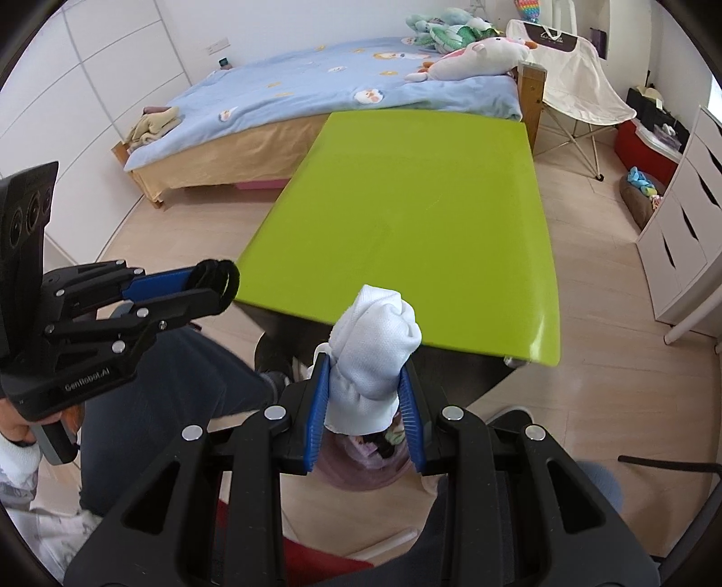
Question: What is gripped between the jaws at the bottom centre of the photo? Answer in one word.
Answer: Cloth

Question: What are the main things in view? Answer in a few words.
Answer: Green tabletop, bed, plush toys, folding chair, drawers, grippers, white cloth

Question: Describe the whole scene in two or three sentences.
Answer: A bedroom is seen through a wide-angle camera, with a bare, bright green tabletop in the middle and a bed with a light blue cover behind it. Plush toys lie on the bed, and a pale folding chair and a white chest of drawers stand to the right. In the foreground, black gripper jaws with blue pads hold a bunched-up white item, and a second gripper is held by a person at the left.

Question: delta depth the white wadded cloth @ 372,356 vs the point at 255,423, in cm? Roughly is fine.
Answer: 4

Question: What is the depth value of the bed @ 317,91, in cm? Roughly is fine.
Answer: 68

